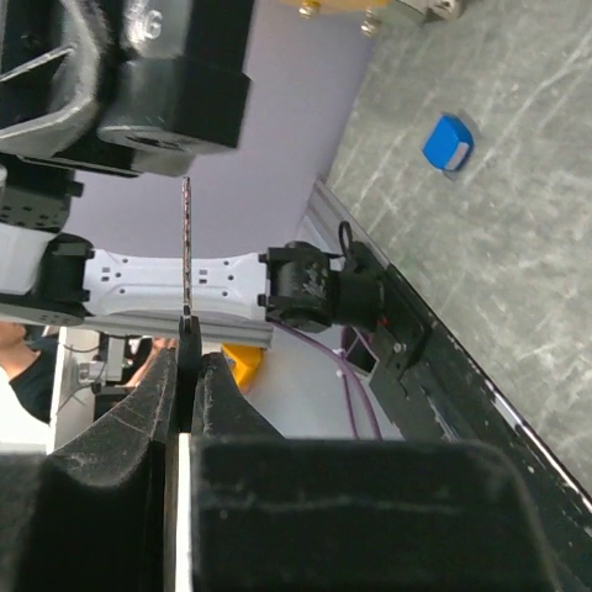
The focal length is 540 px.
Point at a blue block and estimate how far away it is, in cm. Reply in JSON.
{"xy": [449, 142], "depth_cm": 51.0}
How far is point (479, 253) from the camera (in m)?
0.48
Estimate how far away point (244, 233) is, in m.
0.89
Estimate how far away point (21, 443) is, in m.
3.19
